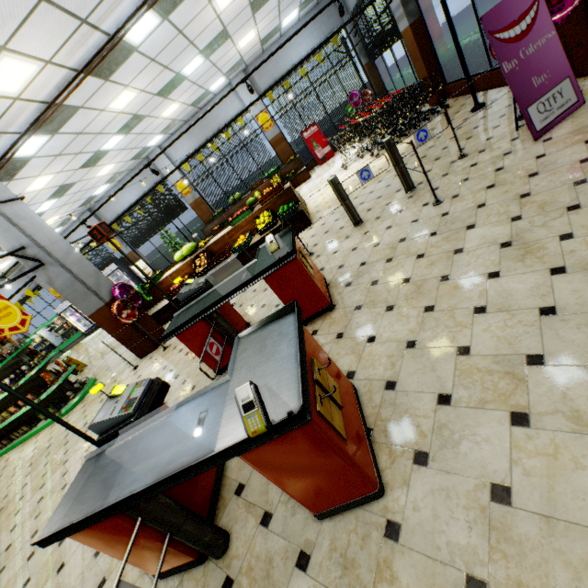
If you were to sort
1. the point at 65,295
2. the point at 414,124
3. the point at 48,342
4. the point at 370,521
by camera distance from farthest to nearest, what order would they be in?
the point at 48,342
the point at 414,124
the point at 65,295
the point at 370,521

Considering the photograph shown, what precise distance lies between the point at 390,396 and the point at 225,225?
42.2 feet

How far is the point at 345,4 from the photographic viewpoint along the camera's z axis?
11.5 metres

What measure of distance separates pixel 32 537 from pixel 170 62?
9.96 metres

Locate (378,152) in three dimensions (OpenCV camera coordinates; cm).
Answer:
(259, -433, 896)

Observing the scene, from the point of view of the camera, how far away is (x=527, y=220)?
2.94 metres

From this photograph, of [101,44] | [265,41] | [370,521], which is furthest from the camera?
[265,41]

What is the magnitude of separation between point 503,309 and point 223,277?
264 inches

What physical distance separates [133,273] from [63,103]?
1156cm

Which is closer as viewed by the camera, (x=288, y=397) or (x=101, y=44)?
(x=288, y=397)

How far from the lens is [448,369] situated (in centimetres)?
224

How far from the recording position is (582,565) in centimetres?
123

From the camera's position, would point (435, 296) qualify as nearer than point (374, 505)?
No

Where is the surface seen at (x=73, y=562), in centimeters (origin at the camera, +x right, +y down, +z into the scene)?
(-236, 287, 314)

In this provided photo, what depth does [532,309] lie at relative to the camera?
2211 mm

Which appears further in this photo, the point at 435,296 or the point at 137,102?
the point at 137,102

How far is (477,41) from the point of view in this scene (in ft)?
22.3

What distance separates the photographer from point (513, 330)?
218 cm

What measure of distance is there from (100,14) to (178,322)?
199 inches

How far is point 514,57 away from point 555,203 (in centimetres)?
229

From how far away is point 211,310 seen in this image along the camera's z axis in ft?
12.3

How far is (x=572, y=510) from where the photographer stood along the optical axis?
136cm

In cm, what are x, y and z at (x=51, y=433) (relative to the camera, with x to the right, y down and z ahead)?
(-591, 340, 718)
